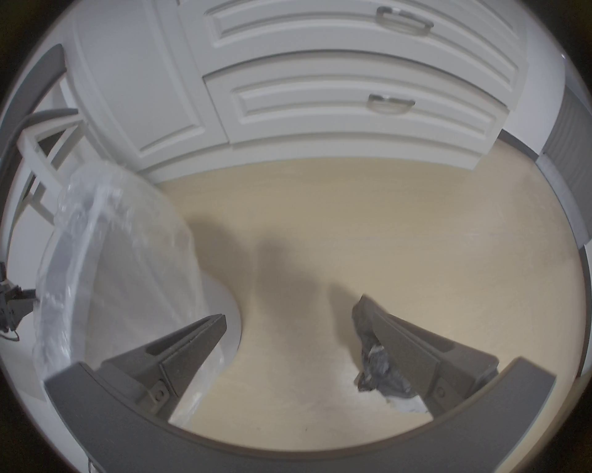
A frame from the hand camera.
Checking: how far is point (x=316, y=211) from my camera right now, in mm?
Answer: 333 millimeters from the camera.
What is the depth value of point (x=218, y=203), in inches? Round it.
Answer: Maybe 15 inches.
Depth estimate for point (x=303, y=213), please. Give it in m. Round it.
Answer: About 0.33 meters.
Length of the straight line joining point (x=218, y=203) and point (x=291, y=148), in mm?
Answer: I'd say 244 millimeters.
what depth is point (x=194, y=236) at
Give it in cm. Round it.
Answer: Looks like 34 centimeters.
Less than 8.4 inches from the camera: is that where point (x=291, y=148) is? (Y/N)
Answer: N
